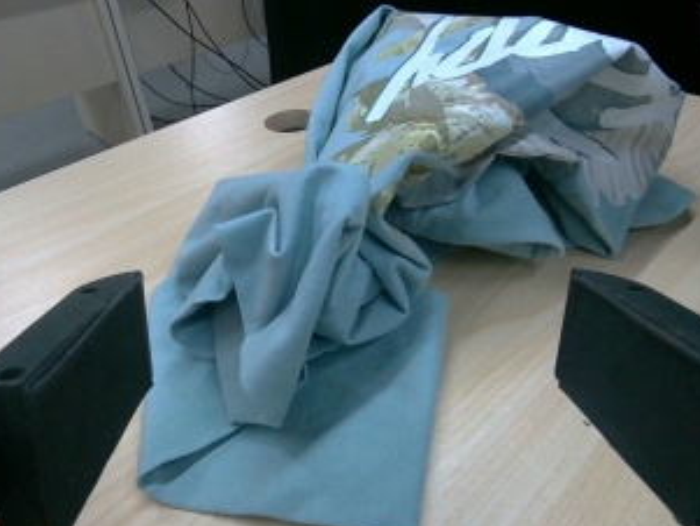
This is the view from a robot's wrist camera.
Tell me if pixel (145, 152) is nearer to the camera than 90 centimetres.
Yep.
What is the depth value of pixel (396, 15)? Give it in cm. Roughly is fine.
Depth: 28 centimetres.
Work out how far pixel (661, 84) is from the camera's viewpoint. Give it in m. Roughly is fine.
It's 0.24 metres away.
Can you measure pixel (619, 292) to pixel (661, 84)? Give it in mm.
roughly 198 millimetres
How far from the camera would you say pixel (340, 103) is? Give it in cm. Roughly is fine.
Looks like 26 centimetres.
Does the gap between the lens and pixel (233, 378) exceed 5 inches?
Yep.
